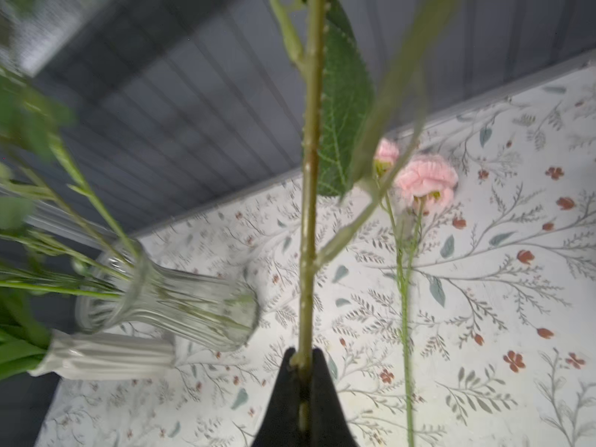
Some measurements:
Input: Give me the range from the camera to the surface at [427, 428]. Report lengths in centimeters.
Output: The depth is 25.7cm.
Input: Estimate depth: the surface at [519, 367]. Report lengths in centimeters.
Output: Estimated at 24.0cm.
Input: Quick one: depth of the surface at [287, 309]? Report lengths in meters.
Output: About 0.395m from the camera.
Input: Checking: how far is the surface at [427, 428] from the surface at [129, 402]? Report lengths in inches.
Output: About 20.3in apart.
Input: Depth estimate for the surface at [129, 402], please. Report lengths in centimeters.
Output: Close to 48.6cm.
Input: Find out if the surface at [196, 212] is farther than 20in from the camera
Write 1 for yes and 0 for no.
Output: 1
